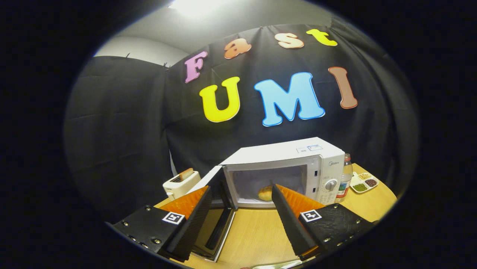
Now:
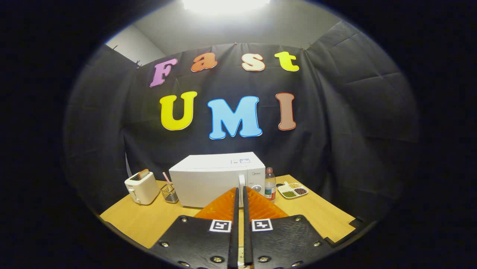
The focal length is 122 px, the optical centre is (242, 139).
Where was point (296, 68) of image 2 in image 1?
[334, 42]
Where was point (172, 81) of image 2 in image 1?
[208, 72]
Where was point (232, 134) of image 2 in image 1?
[290, 118]
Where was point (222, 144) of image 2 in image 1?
[279, 131]
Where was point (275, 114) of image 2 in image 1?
[334, 90]
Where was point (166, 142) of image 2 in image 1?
[213, 137]
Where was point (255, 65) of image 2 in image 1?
[293, 43]
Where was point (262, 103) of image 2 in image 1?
[317, 79]
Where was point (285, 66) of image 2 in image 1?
[323, 41]
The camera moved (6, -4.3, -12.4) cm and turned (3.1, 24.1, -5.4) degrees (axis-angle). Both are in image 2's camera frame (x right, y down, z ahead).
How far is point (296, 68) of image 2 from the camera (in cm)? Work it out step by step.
Same point in image 1: (334, 42)
Lens distortion: too large to triangulate
Depth by eye: about 78.6 cm
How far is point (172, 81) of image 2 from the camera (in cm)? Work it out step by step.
Same point in image 1: (208, 72)
Lens distortion: too large to triangulate
Depth by eye: about 76.8 cm
